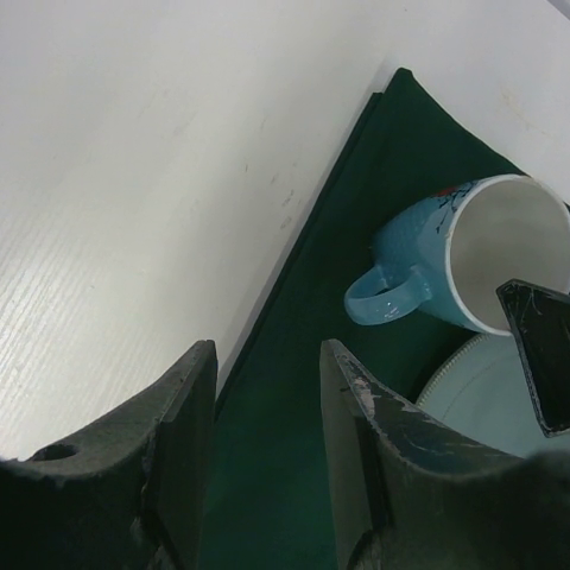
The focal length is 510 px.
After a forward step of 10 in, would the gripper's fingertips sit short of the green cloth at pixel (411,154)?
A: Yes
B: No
B
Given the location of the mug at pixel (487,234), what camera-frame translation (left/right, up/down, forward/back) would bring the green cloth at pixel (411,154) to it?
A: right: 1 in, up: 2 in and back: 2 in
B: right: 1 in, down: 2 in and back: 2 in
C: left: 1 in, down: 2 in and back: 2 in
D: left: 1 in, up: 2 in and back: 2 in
B
